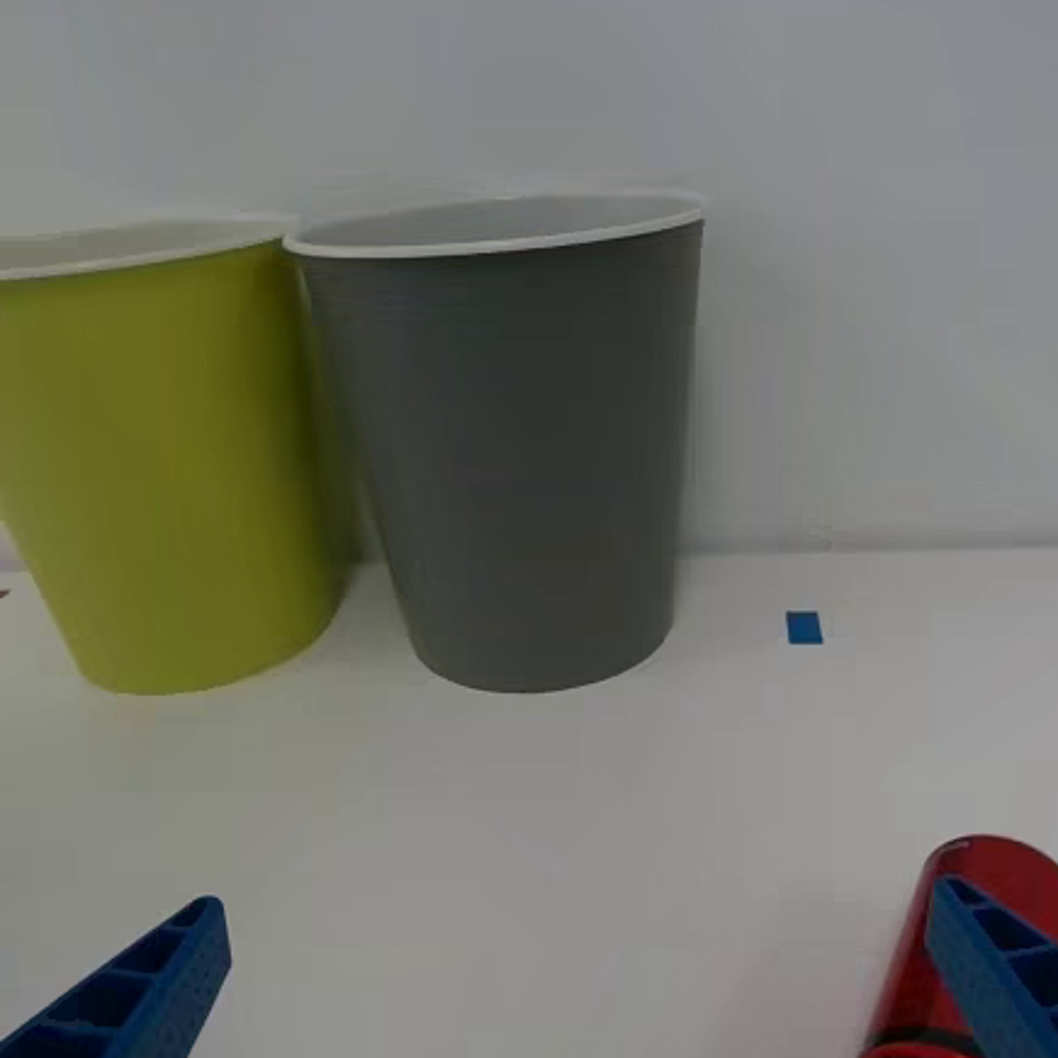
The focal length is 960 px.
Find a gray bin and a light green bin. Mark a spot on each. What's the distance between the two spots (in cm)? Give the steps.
Gray bin: pixel (514, 443), depth ≈ 43.0 cm
Light green bin: pixel (154, 456), depth ≈ 46.2 cm
Difference across the image ≈ 17.7 cm
Depth difference = 46.2 - 43.0 = 3.2 cm
Total distance = sqrt(difference across the image^2 + depth difference^2) = sqrt(17.7^2 + 3.2^2) = 18.0 cm
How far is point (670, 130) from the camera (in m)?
0.524
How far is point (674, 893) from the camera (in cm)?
38.1
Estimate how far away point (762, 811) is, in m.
0.420
